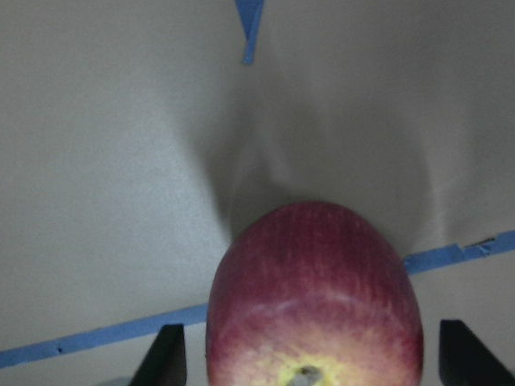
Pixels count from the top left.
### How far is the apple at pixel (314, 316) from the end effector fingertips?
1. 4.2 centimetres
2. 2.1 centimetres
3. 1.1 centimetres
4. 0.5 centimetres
1. 4.2 centimetres

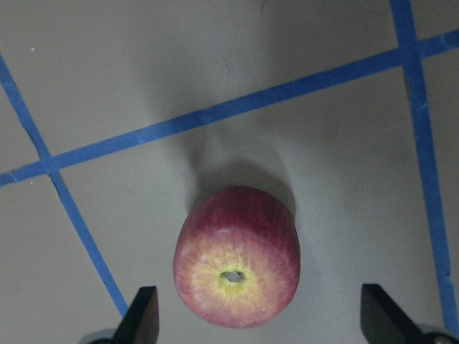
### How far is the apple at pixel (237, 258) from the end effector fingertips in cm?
2.0 centimetres.

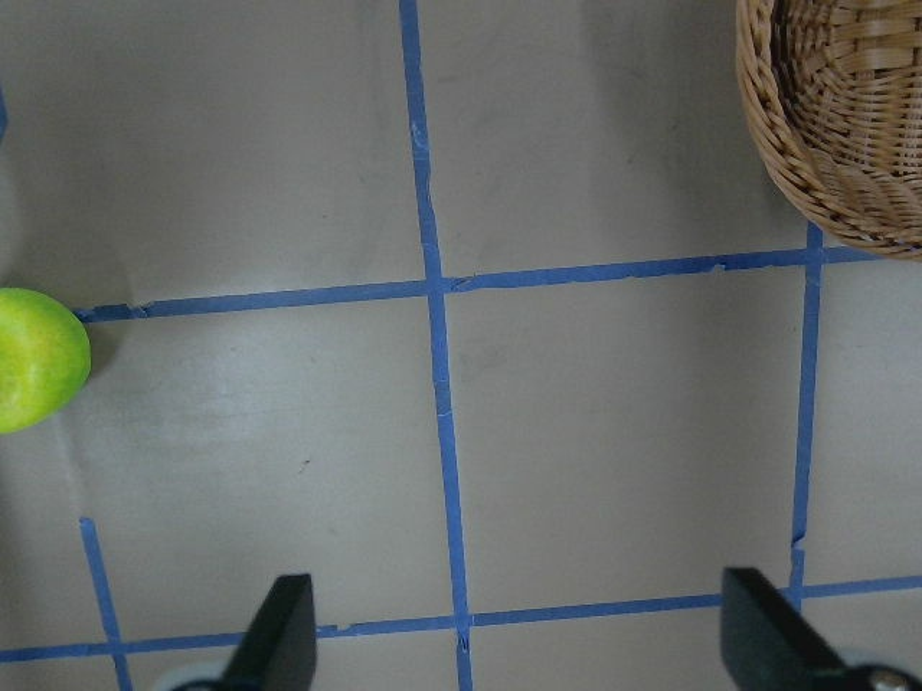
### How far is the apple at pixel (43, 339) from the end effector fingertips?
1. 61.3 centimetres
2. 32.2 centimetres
2. 32.2 centimetres

